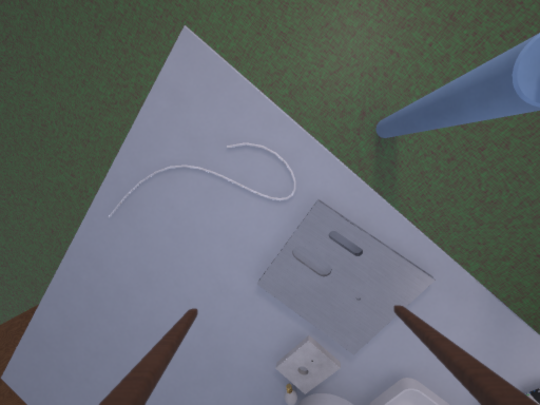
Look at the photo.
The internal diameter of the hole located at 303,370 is 2.0 centimeters.
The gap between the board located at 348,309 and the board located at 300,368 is 3.2 centimeters.
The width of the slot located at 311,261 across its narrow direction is 2.7 centimeters.
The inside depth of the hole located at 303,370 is 0.9 centimeters.
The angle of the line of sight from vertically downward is 19°.
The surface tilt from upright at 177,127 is 90°.
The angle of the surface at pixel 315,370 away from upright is 90°.
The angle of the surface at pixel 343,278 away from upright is 90°.
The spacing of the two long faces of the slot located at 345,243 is 1.6 centimeters.
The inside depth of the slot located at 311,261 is 0.6 centimeters.
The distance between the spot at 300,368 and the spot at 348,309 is 17.6 centimeters.
